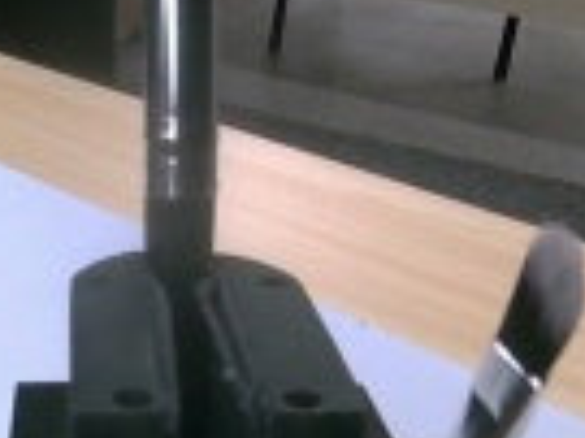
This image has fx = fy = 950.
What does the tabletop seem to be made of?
light-coloured wood
Which is at a greater distance from the camera, the surface at (392, 197) or the spot @ (175, 36)?
the surface at (392, 197)
Distance of the surface at (106, 158) from the lens (mm)?
423 millimeters
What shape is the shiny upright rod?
a cylinder
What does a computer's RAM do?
It temporarily stores the data and programs the computer is currently using.
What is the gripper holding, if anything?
The gripper appears to be holding a shiny, dark upright rod.
